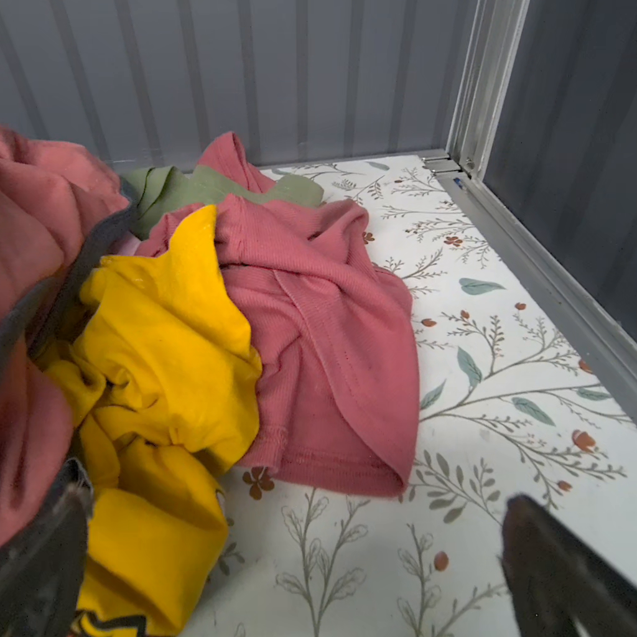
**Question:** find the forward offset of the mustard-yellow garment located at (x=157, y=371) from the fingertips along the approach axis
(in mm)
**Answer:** about 85 mm

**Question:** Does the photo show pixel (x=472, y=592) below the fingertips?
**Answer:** yes

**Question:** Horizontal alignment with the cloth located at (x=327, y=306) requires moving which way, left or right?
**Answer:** right

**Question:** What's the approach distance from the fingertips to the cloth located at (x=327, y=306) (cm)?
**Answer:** about 13.9 cm

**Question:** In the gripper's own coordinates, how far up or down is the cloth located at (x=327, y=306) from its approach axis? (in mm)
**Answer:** 30 mm down

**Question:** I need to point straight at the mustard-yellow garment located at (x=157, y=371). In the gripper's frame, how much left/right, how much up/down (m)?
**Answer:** 0.058 m to the left; 0.029 m down

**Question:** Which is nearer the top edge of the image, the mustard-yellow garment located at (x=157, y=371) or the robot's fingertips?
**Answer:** the mustard-yellow garment located at (x=157, y=371)

